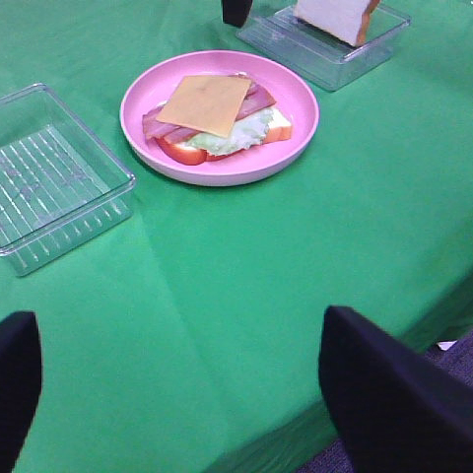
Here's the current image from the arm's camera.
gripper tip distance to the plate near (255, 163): 40 cm
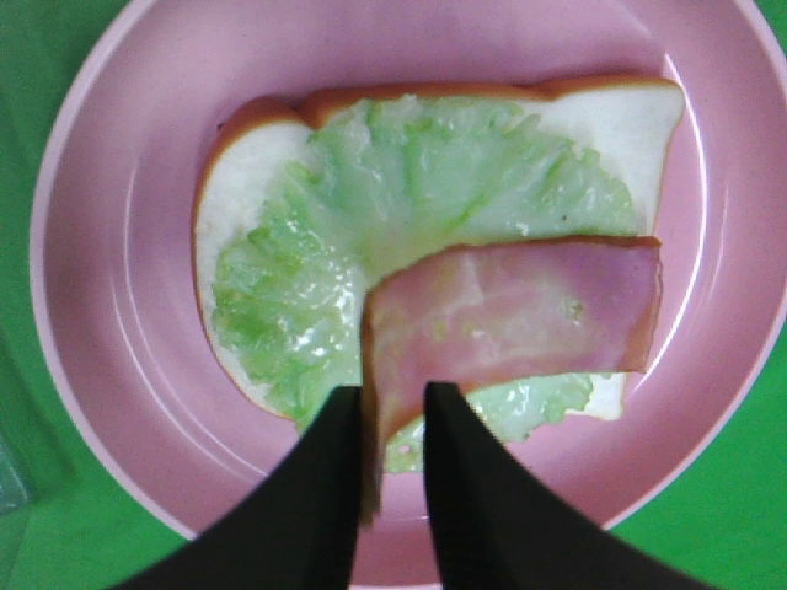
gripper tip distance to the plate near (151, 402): 9 cm
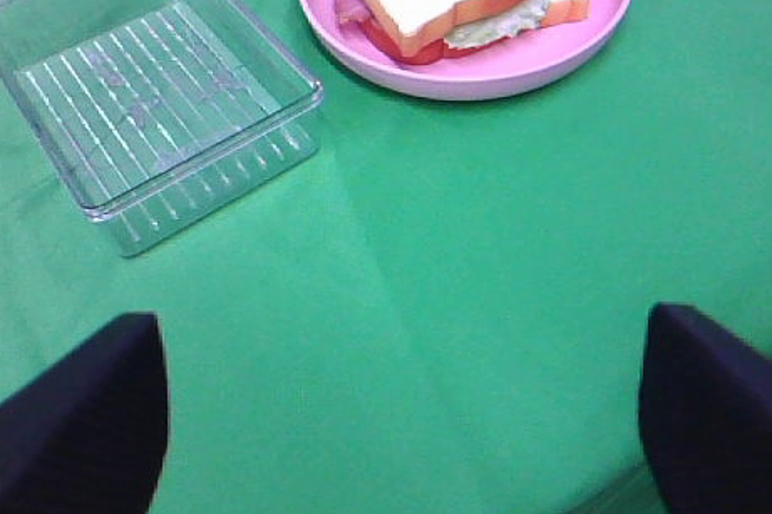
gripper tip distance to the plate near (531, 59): 40 cm
